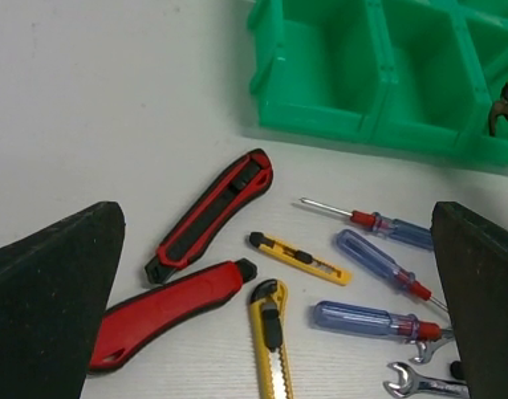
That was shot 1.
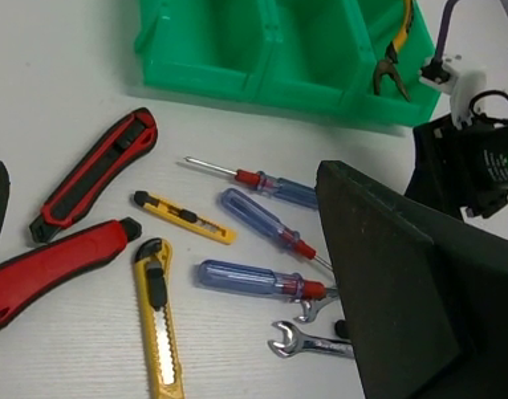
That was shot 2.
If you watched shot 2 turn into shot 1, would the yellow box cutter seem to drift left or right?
right
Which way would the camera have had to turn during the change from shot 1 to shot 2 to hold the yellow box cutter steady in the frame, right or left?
left
